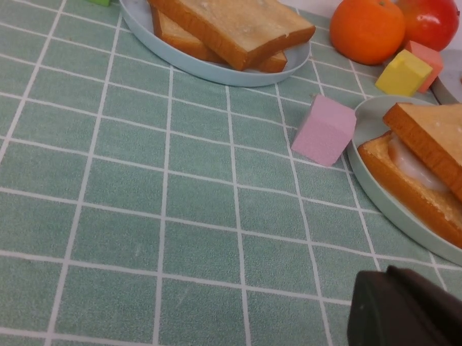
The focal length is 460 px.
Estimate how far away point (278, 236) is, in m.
0.294
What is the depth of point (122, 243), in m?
0.253
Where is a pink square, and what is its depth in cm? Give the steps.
Location: (326, 130)
Endpoints: (311, 160), (341, 104)
Apparent span = √((341 - 311)² + (160 - 104)²) = 64 px
Real span ≈ 4.8 cm
Distance = focal length · real span / apparent span = 460 · 4.8 / 64 = 34.5 cm
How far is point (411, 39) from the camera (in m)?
0.512
